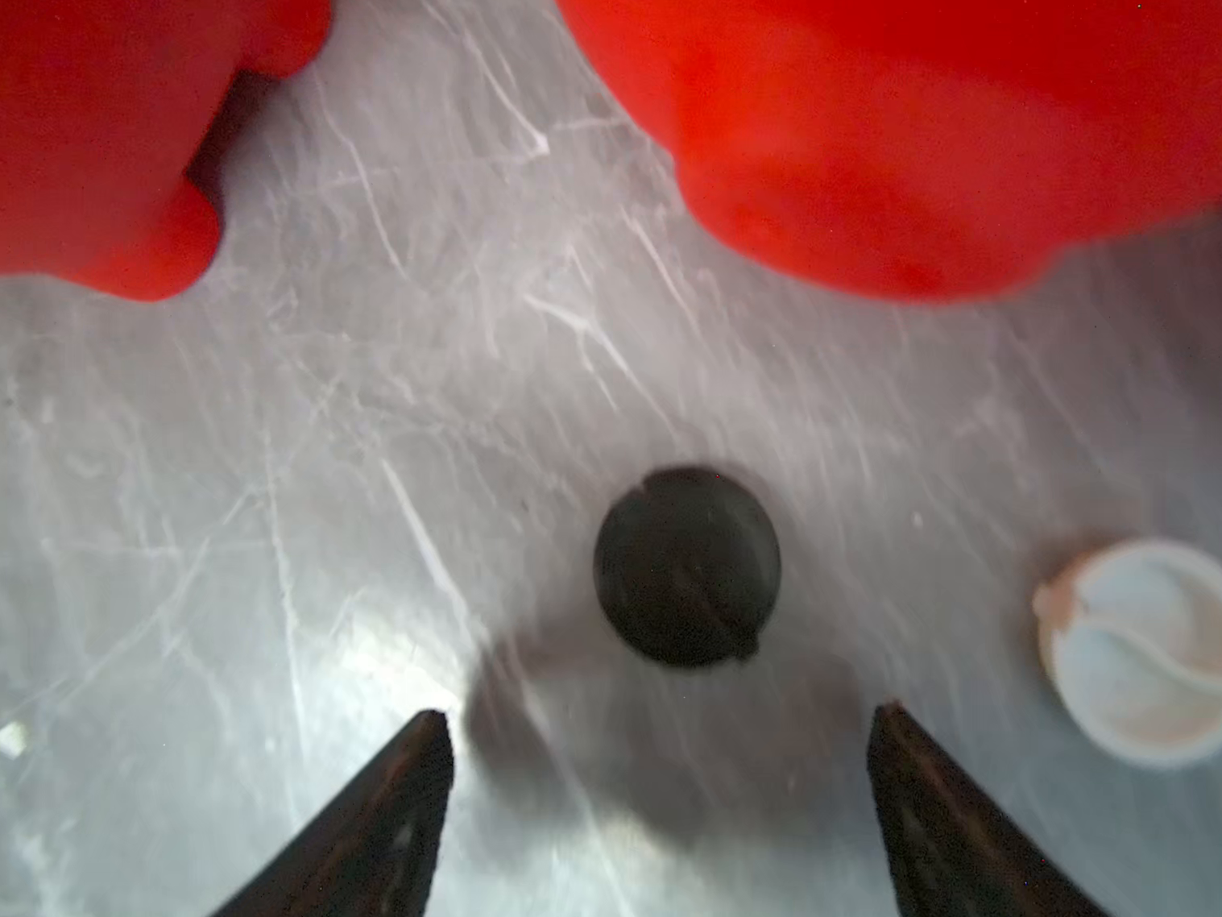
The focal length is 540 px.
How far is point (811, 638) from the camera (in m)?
0.103
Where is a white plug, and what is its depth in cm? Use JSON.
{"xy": [1150, 653], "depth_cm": 9.5}
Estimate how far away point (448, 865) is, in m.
0.104
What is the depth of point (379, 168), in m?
0.109
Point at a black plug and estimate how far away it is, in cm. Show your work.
Position in the image: (685, 566)
Edges: (595, 581), (780, 554)
Span in pixels = √((780 − 595)² + (581 − 554)²) = 187 px
True span ≈ 3.4 cm
Distance from the camera = focal length × true span ÷ span in pixels = 540 × 3.4 ÷ 187 = 9.8 cm
